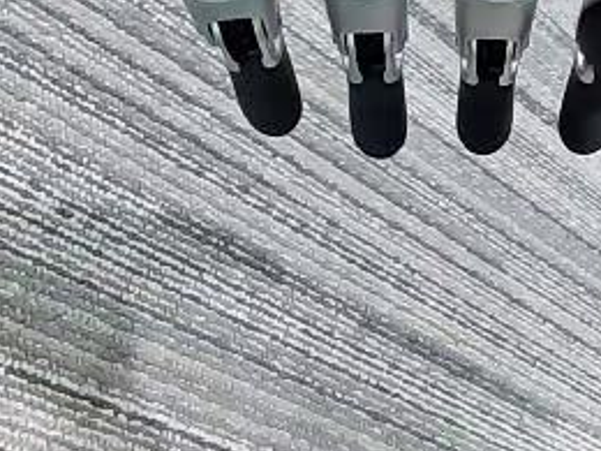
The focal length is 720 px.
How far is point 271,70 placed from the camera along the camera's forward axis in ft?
0.546

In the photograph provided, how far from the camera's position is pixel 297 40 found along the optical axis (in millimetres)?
385

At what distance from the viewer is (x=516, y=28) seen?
0.162 m

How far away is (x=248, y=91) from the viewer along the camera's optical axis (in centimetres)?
17.4

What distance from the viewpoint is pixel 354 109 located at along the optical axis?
0.616 ft

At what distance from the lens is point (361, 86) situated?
0.180 metres

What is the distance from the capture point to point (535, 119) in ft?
1.488

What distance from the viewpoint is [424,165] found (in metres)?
0.403

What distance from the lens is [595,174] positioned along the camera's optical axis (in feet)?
1.526

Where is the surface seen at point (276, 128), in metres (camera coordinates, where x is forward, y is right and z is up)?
(0.189, -0.005, 0.024)
